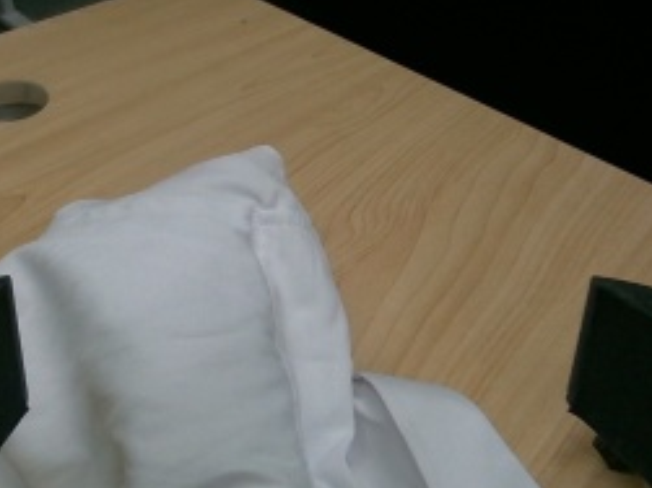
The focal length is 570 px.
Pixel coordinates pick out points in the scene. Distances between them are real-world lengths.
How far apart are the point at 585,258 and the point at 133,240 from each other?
253 mm

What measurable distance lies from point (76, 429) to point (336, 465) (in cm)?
8.7

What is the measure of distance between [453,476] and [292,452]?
0.187 ft

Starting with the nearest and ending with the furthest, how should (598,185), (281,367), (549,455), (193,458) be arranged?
(193,458)
(281,367)
(549,455)
(598,185)

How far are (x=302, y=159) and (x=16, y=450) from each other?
0.763 feet

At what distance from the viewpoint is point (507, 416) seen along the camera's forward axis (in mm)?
250

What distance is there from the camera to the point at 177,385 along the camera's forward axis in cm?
15.7

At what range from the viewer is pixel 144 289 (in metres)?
0.17

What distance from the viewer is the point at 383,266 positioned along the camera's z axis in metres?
0.30

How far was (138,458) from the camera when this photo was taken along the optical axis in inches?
5.69

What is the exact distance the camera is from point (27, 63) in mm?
378

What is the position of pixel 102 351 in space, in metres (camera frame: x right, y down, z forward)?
(-0.068, 0.033, 0.163)

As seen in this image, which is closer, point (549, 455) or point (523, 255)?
point (549, 455)

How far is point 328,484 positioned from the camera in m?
0.18

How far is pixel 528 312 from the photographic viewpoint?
29.5cm

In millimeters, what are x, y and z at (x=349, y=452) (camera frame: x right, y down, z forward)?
(8, 72, 194)

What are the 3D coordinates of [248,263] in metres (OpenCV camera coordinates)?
(-0.028, 0.007, 0.196)

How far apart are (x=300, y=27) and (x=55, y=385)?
0.39 metres

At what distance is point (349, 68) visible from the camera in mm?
443

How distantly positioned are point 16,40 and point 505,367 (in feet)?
1.30

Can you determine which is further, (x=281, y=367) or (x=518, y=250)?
(x=518, y=250)

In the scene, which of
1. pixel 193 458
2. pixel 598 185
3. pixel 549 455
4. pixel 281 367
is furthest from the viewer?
pixel 598 185

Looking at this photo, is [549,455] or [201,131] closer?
[549,455]
